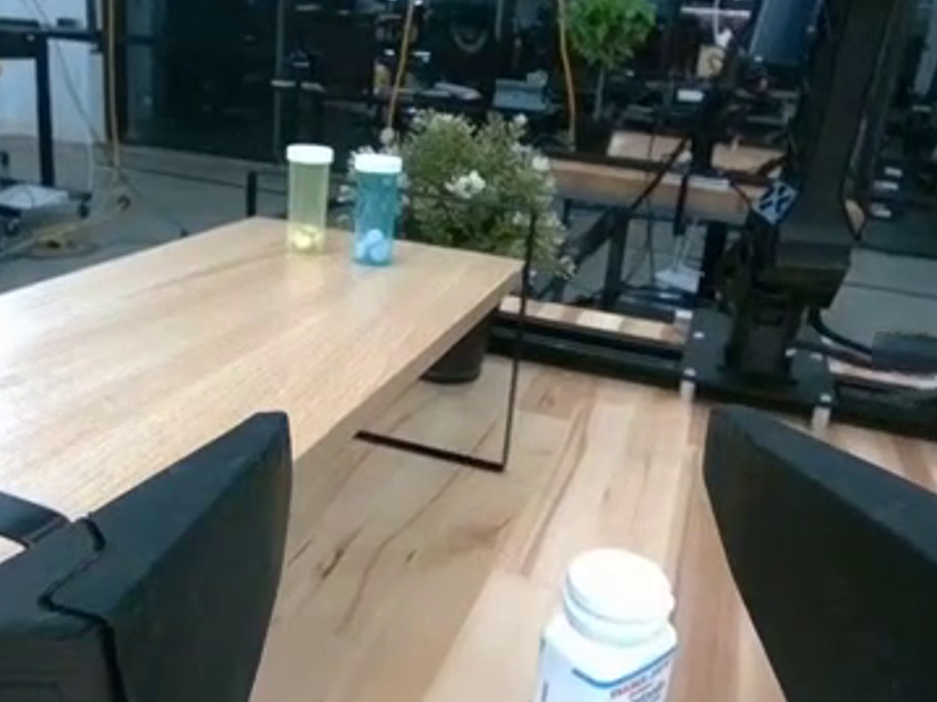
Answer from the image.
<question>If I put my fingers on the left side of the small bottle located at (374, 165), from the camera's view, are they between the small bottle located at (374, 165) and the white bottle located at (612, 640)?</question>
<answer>No</answer>
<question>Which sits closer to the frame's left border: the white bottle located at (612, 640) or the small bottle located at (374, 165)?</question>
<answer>The small bottle</answer>
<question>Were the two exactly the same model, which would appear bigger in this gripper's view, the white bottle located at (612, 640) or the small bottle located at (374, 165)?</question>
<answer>The white bottle</answer>
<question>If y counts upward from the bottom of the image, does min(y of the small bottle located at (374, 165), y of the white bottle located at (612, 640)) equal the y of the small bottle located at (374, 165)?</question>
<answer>No</answer>
